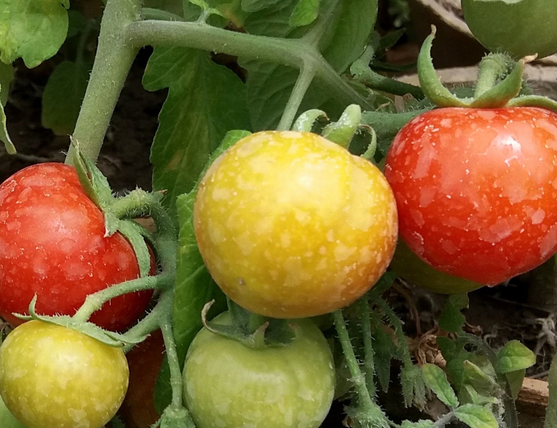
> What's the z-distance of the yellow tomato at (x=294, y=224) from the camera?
approx. 23.1 centimeters
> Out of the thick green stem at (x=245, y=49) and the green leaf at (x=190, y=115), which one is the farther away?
the green leaf
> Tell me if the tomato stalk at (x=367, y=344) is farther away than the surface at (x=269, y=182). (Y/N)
Y
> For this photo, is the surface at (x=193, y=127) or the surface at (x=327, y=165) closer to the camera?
the surface at (x=327, y=165)
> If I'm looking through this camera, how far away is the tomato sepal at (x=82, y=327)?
approx. 26.8 centimeters
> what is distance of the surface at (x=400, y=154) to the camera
approx. 25.4 centimeters
